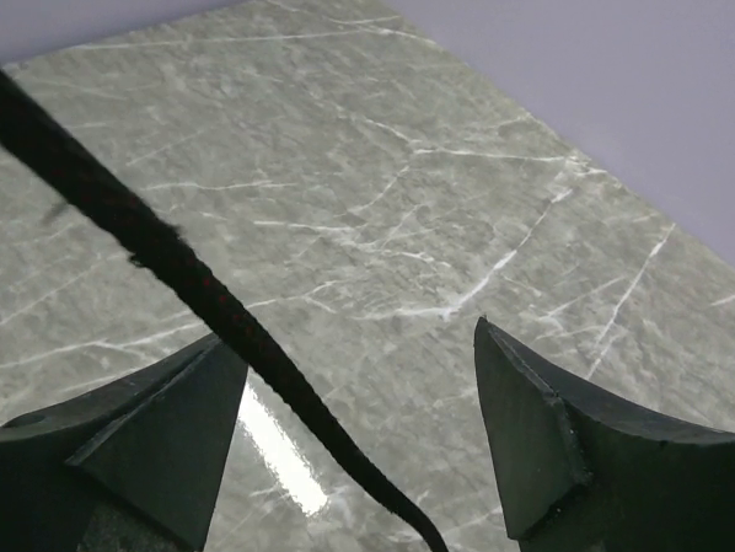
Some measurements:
Question: the spot at (36, 432) further from lens than the spot at (482, 134)
Answer: No

Question: the spot at (139, 151) further from lens than the spot at (499, 51)
Answer: No

Question: For this image, determine the depth of the spot at (439, 57). Round it.
Answer: It's roughly 58 centimeters from the lens.

Question: Work out how far the spot at (477, 49) is from the camera's viewpoint. Round it.
Answer: Roughly 57 centimeters.

Question: How far back from the lens is the spot at (76, 15)? Round it.
Answer: Looks like 51 centimeters.

Question: Checking: how far is the spot at (76, 15) from the spot at (482, 134)? Round it.
Answer: Roughly 45 centimeters in a straight line.

